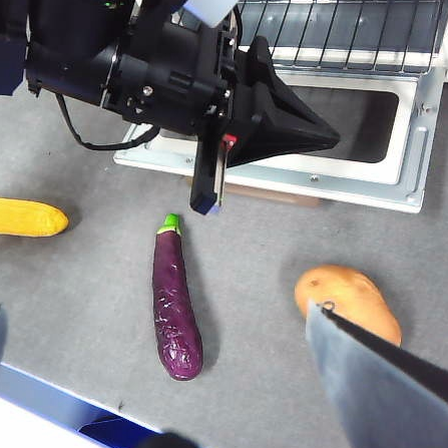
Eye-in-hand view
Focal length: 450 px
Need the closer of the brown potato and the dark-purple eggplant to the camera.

the brown potato

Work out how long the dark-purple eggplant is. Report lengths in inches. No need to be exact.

roughly 6 inches

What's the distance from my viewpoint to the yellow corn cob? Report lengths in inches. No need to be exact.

roughly 20 inches

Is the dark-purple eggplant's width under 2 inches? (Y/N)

Y

